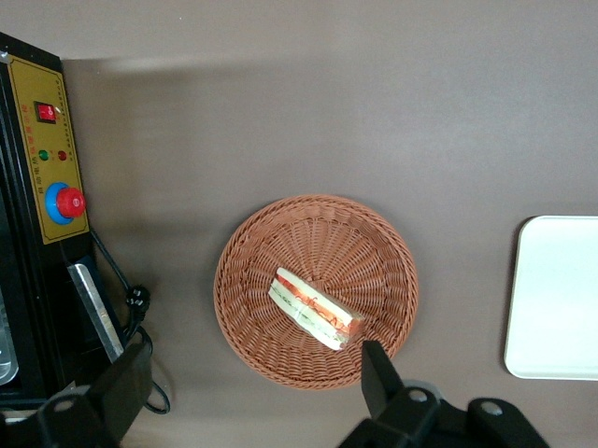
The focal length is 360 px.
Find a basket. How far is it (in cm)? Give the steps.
Pixel: (329, 240)
Edge pixels: (214, 292), (417, 292)
Size in pixels = 417 - 214 = 203 px
True size ~ 28.9 cm
Distance = focal length * true size / size in pixels = 360 * 28.9 / 203 = 51.3 cm
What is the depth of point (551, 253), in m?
0.546
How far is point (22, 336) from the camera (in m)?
0.445
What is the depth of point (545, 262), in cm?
54.8
